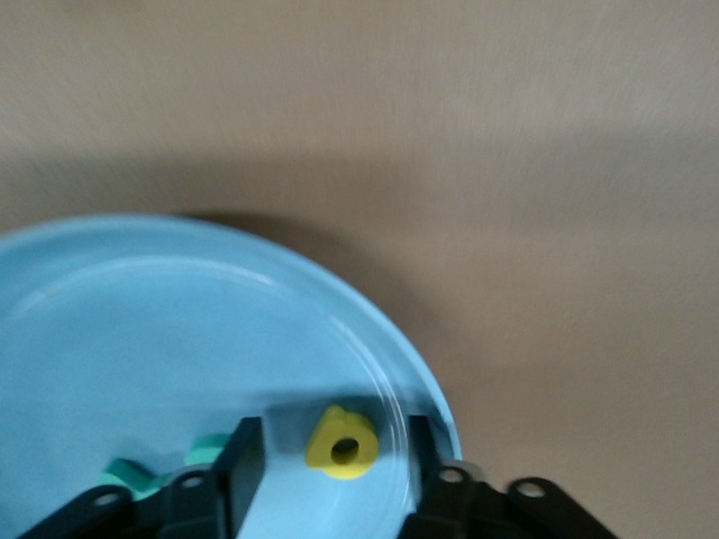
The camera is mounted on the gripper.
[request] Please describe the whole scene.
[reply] A round blue plate sits on a plain beige-brown surface, partly cut off by the edge of the photo. A yellow piece with a round hole and some green pieces are on the plate. Two black gripper fingers reach in from the bottom, one on each side of the yellow piece.
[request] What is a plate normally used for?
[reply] Holding or serving food.
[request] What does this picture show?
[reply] A black two-fingered gripper is positioned over a round blue plate with a small yellow piece and some green pieces on it.
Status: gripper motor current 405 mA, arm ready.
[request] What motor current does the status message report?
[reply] The gripper motor current is 405 mA.
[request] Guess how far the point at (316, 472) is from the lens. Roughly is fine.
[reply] 17 cm
